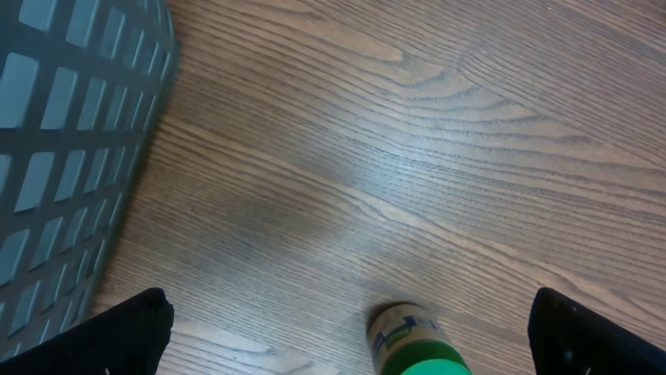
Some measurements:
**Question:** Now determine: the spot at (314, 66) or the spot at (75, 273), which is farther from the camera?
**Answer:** The spot at (314, 66).

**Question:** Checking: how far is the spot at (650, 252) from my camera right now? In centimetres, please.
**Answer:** 31.6 centimetres.

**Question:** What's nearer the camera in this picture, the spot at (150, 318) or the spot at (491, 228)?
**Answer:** The spot at (150, 318).

